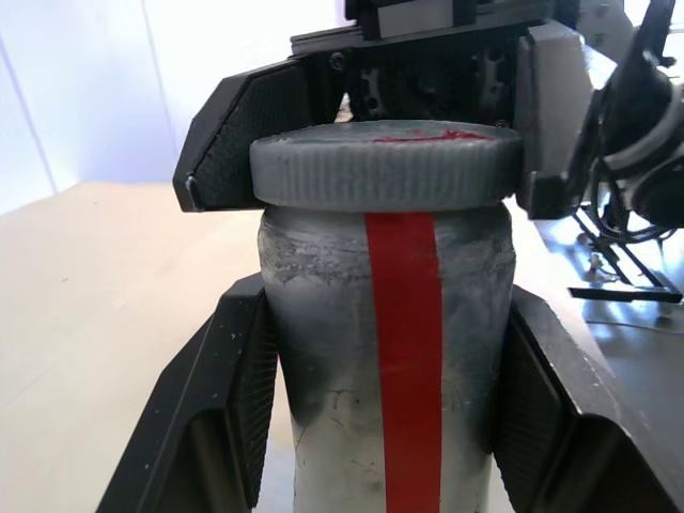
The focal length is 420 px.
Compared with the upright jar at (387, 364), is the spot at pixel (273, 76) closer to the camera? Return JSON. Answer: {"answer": false}
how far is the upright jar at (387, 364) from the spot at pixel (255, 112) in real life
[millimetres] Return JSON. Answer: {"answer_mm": 55}
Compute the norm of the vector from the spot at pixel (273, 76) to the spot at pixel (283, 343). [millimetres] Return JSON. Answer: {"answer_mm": 64}
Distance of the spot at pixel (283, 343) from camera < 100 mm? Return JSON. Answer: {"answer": true}
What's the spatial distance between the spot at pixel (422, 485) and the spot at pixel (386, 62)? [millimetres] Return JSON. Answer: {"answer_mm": 103}
